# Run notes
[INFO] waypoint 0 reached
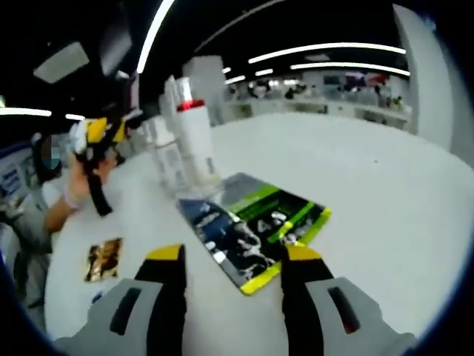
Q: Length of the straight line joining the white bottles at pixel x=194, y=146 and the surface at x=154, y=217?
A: 11.7 cm
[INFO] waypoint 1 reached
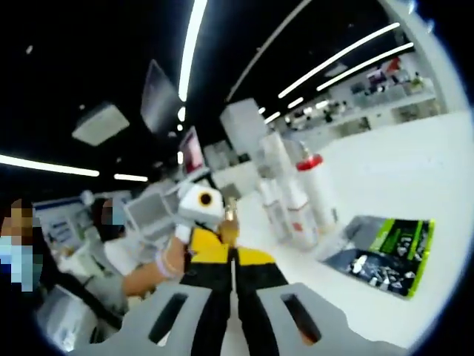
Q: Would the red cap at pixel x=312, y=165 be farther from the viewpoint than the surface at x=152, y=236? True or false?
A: False
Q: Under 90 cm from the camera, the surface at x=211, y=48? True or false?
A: False
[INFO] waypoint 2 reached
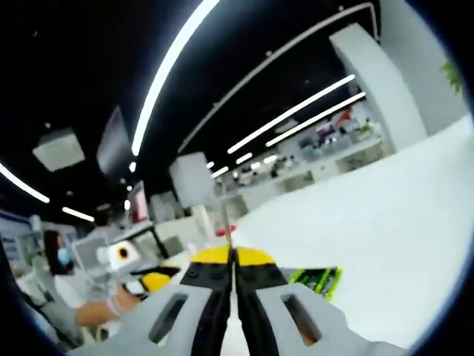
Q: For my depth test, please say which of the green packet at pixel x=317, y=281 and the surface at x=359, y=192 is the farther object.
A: The surface at x=359, y=192
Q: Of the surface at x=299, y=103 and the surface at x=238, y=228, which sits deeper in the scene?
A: The surface at x=299, y=103
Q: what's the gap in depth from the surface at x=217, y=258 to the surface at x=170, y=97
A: 239.1 cm
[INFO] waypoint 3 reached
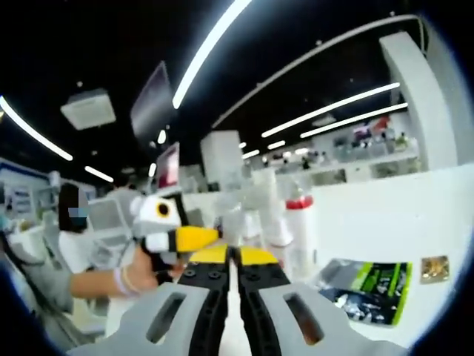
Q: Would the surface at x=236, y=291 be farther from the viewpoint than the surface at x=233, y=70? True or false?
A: False
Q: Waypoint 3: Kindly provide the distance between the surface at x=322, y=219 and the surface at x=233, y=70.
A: 294.6 cm
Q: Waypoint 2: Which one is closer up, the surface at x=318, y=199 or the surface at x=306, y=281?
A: The surface at x=306, y=281
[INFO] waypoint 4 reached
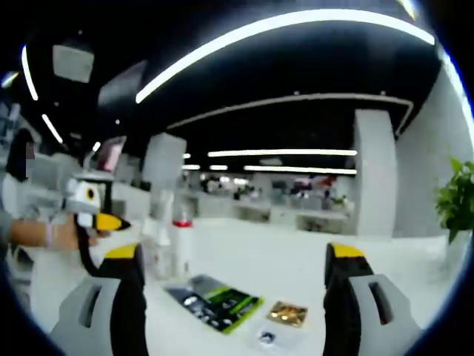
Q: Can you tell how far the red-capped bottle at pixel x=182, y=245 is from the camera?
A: 29.5 cm
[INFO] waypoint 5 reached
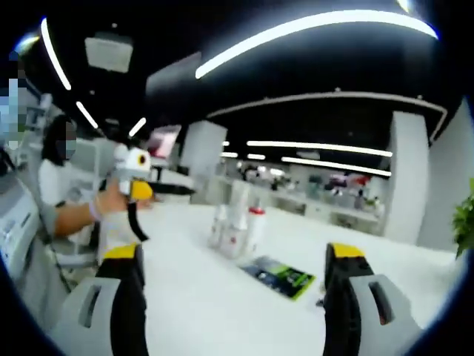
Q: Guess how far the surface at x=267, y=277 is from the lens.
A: 28.2 cm
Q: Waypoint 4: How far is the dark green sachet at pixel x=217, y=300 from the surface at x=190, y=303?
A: 5.1 cm
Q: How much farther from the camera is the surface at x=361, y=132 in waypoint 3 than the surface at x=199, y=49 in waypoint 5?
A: 132.6 cm
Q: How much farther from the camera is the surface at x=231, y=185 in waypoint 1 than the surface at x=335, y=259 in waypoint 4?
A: 213.2 cm
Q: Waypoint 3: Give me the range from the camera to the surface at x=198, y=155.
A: 547.8 cm
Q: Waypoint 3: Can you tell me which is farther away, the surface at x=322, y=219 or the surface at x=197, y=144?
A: The surface at x=197, y=144
